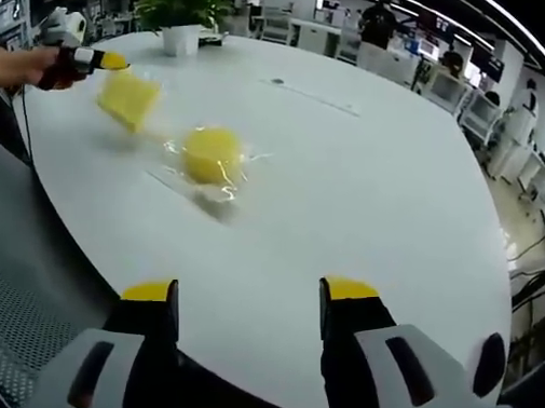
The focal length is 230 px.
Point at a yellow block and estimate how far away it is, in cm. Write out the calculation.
Position in the image: (210, 147)
Edges: (184, 155), (240, 155)
Span in pixels = 240 - 184 = 56 px
True span ~ 7.5 cm
Depth = focal length * true span / span in pixels = 230 * 7.5 / 56 = 30.8 cm
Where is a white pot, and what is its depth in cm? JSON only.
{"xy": [179, 39], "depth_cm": 69.8}
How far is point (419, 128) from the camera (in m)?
0.50
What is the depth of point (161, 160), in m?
0.33
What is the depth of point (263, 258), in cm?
22.8
